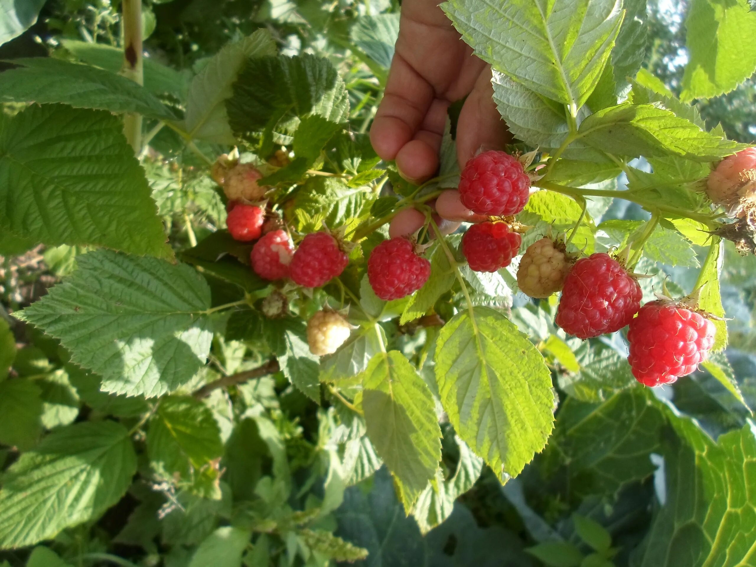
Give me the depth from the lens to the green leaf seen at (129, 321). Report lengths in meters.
Somewhere near 0.204 m.

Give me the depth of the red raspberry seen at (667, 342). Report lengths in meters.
Somewhere near 0.162 m.

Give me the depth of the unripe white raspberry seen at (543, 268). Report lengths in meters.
Somewhere near 0.170 m.

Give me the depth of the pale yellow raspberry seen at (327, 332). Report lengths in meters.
Somewhere near 0.195 m.

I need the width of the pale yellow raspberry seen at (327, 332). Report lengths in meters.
Maybe 0.013 m.

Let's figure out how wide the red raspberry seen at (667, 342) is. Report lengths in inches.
Looks like 0.8 in.

